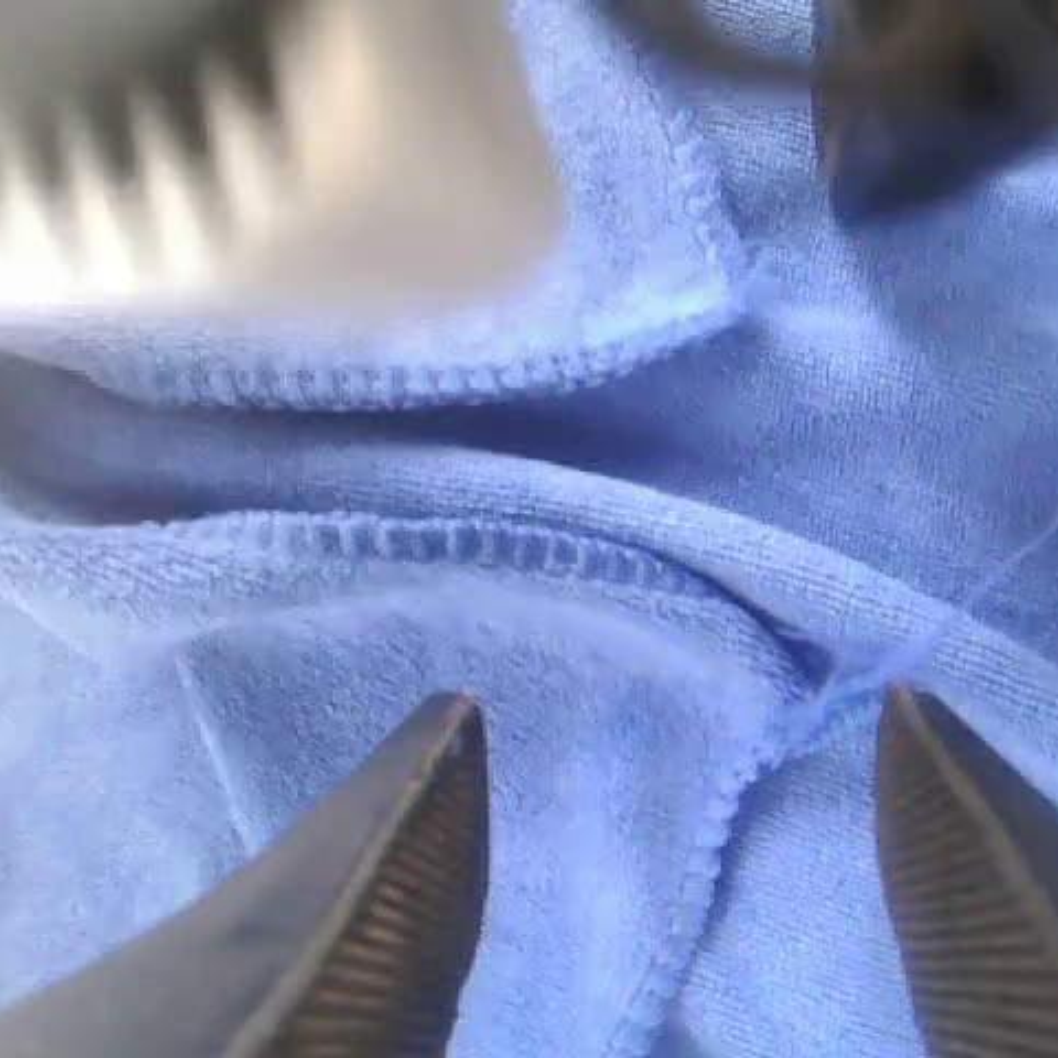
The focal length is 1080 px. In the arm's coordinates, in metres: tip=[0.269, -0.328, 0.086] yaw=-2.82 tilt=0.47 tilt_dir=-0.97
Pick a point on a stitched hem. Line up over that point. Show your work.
Stitched hem: pixel (721, 816)
Going straight down, the gripper lands at: (718, 712)
Gap right in the image ≈ 0.001 m
Gap up in the image ≈ -0.017 m
Image right, in the arm's axes = (cos(yaw), sin(yaw)) = (cos(-2.82), sin(-2.82)) = (-0.949, -0.316)
Image up, in the arm's axes = (-sin(yaw), cos(yaw)) = (0.316, -0.949)
Move = gap right · image right + gap up · image up = 0.001 · (-0.949, -0.316) + (-0.017) · (0.316, -0.949) = (-0.006, 0.016) m
New position = tip + move = (0.269, -0.328) + (-0.006, 0.016) = (0.263, -0.312) m
Distance to move = √((-0.006)² + 0.016²) = 0.017 m
Lined up before moving (within 0.02 m)? 0.017 < 0.02, so yes
